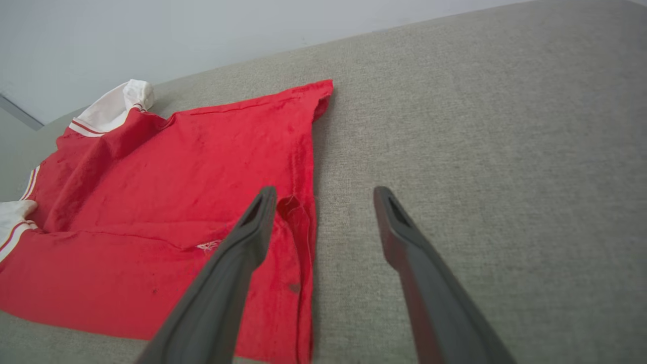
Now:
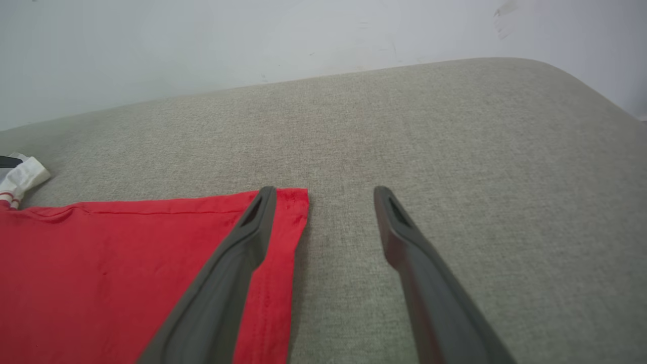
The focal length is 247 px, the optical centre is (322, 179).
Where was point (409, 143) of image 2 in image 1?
[458, 98]
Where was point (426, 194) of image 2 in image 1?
[474, 149]
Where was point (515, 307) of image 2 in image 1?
[560, 257]
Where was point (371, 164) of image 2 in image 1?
[417, 121]
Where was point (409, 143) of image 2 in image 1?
[458, 99]
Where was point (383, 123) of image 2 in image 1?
[430, 78]
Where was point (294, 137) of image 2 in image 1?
[339, 98]
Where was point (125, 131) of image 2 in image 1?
[184, 102]
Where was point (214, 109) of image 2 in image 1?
[260, 76]
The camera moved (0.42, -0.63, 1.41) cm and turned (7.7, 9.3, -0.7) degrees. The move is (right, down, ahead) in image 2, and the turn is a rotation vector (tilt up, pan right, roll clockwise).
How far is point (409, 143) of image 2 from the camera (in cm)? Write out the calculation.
Same point in image 1: (458, 98)
Lens distortion: small
With the camera's turn undone = (458, 98) rotated by (-7.7, -9.3, 0.7) degrees = (407, 139)
Disparity in y = 139 - 143 = -4 px, too small to triangulate
Depth: about 22.1 cm
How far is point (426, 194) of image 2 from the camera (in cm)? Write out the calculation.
Same point in image 1: (474, 149)
Lens distortion: small
With the camera's turn undone = (474, 149) rotated by (-7.7, -9.3, 0.7) degrees = (423, 185)
Disparity in y = 185 - 194 = -9 px, too small to triangulate
Depth: about 18.2 cm
